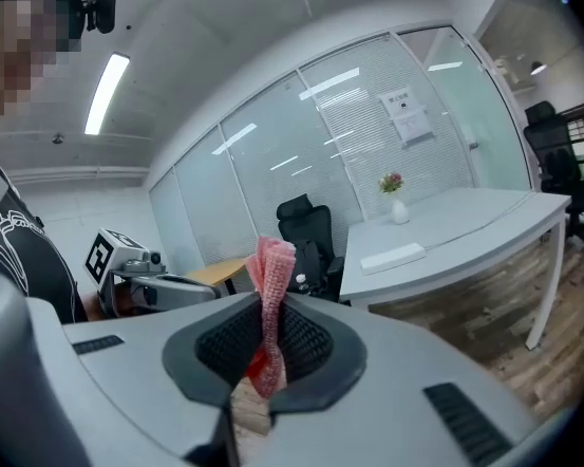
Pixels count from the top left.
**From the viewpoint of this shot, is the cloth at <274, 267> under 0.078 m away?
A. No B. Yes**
A

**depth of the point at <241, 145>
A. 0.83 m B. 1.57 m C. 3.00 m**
B

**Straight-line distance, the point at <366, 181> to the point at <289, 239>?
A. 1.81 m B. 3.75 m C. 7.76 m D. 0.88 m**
D

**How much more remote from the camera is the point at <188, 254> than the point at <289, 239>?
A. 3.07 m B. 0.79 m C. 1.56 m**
B

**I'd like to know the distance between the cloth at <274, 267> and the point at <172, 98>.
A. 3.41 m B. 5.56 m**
A

